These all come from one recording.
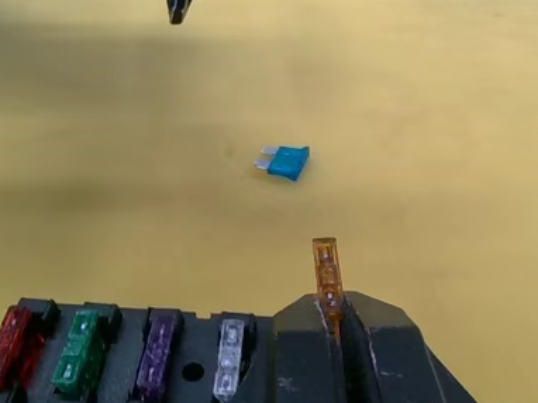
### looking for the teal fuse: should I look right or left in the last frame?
left

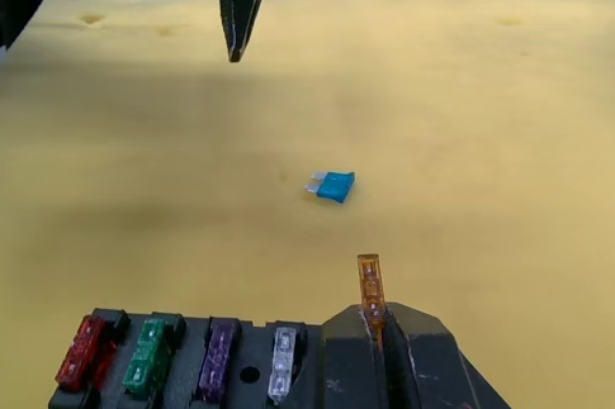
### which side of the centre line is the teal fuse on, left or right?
left

